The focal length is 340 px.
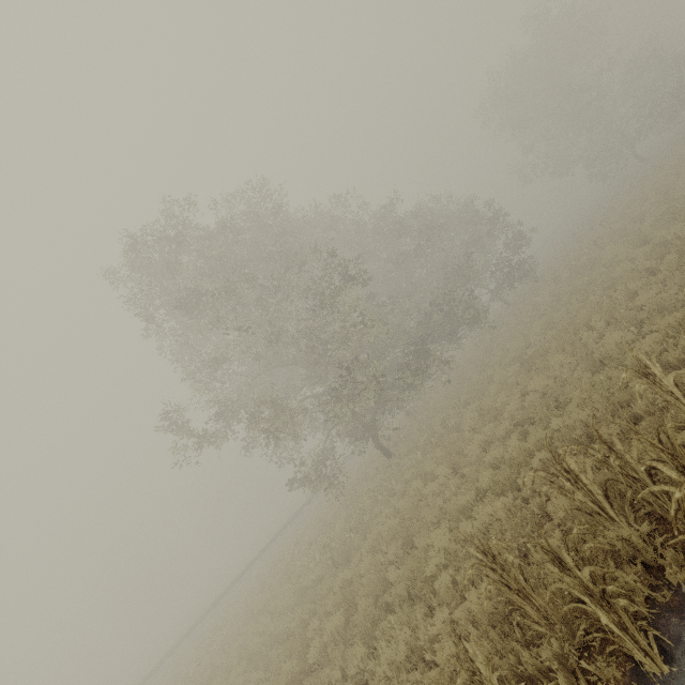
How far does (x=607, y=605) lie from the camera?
3439 millimetres

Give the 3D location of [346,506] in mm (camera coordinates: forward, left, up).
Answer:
(18812, -206, -9024)

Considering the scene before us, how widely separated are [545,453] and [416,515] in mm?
4790

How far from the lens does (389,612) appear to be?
7918 mm

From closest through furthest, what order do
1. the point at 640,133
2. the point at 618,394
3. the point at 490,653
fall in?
the point at 490,653
the point at 618,394
the point at 640,133

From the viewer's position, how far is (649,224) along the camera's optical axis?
15.2 metres

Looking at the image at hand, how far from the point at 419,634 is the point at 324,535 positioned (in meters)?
13.5

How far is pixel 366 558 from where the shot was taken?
402 inches

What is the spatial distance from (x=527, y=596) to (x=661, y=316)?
7.59 m

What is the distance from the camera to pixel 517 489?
26.0 ft

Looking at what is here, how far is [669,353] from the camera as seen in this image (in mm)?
6707

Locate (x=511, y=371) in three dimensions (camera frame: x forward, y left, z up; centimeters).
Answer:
(1366, -672, -117)

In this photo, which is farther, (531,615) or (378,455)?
(378,455)

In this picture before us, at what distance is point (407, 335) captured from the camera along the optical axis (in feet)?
68.8

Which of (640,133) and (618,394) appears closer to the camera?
(618,394)

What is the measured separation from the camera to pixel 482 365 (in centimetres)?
1806

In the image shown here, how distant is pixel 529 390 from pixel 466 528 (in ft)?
17.2

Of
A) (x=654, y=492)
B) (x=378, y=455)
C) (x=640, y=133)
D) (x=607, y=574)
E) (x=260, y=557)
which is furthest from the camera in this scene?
(x=640, y=133)

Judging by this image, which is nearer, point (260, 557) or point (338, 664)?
point (338, 664)

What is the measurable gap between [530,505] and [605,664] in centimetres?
303

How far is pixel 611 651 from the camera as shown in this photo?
3.91m
